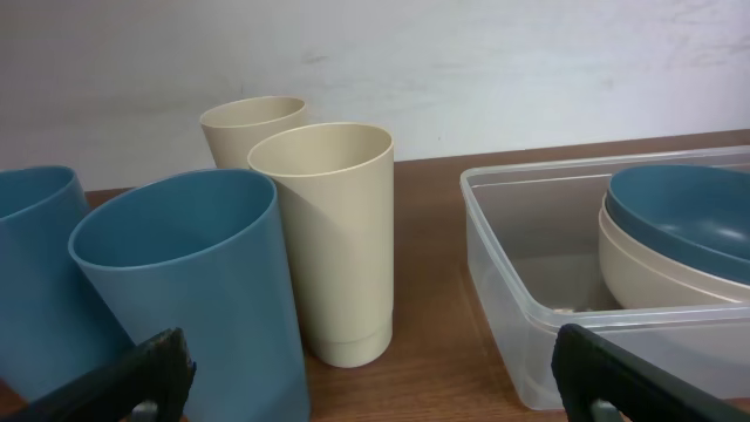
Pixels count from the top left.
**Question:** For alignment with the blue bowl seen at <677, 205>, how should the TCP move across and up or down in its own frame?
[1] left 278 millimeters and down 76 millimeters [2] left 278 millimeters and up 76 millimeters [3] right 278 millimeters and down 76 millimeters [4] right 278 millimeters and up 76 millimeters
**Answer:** [3] right 278 millimeters and down 76 millimeters

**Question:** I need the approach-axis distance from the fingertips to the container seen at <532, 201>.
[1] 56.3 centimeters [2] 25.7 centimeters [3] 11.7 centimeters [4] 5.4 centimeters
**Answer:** [2] 25.7 centimeters

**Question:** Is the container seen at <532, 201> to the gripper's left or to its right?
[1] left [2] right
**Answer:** [2] right

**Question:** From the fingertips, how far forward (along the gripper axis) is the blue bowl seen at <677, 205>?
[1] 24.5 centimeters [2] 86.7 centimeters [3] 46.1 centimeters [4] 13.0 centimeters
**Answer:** [1] 24.5 centimeters

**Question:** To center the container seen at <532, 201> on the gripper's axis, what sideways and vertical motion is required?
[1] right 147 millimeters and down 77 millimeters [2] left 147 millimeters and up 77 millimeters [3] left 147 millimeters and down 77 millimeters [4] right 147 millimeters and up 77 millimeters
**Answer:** [1] right 147 millimeters and down 77 millimeters

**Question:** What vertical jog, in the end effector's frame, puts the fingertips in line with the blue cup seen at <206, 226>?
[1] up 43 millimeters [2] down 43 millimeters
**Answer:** [2] down 43 millimeters

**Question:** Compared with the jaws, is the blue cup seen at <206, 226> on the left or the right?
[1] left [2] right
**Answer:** [1] left

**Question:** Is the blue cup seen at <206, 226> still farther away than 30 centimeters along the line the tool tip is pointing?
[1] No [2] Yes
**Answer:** [1] No

